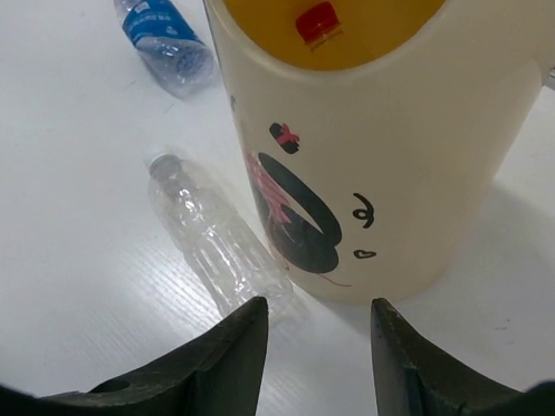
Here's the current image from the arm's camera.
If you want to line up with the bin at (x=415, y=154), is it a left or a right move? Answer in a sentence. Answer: To center on the bin, the arm must translate right.
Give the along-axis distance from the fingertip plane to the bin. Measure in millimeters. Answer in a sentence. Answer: The approach depth from the fingertips to the bin is about 89 mm.
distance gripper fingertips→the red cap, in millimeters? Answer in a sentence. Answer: Measured from the fingertips, the red cap is 269 mm away.
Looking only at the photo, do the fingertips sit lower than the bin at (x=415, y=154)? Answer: Yes.
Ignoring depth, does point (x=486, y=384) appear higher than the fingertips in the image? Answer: No.
